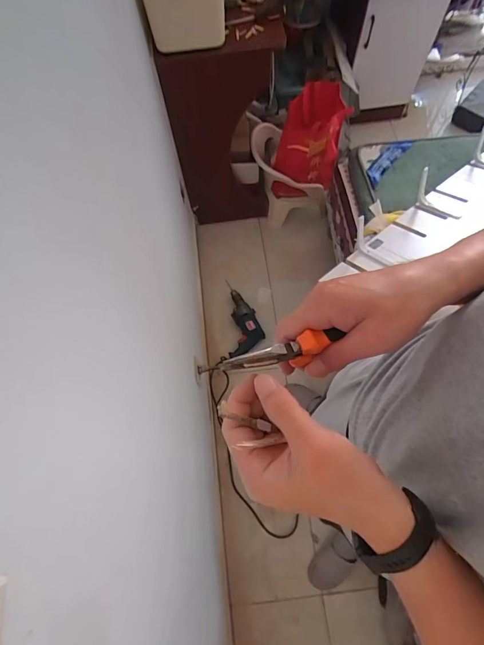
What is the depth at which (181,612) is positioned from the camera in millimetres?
1176

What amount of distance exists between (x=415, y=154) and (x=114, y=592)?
5.811 feet

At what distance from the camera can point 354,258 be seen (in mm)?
1181

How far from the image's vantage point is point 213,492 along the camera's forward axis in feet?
4.985

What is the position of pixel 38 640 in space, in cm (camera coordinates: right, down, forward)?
(-52.3, 81.5, 95.3)

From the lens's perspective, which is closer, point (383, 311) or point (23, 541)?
point (383, 311)

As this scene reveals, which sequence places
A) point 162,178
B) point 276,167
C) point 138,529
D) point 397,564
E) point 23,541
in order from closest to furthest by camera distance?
point 397,564, point 23,541, point 138,529, point 276,167, point 162,178

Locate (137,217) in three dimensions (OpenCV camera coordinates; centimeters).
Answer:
(-47.6, -48.1, 169.4)

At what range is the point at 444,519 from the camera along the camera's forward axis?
0.301 metres

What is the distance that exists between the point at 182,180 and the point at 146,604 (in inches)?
63.22

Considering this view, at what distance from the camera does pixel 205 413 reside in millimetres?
1781

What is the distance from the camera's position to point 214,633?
1.139 m

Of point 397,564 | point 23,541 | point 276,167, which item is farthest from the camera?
point 276,167

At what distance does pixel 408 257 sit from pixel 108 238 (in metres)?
1.289

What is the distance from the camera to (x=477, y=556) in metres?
0.245

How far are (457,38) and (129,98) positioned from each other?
149.0 centimetres

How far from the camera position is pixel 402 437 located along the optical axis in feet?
1.114

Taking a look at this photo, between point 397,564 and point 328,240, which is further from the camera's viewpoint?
point 328,240

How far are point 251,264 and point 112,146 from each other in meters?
0.771

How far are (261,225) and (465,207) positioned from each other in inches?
34.74

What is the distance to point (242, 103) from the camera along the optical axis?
1.471 metres

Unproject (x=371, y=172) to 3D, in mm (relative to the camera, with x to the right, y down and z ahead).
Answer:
(472, -545, 1355)
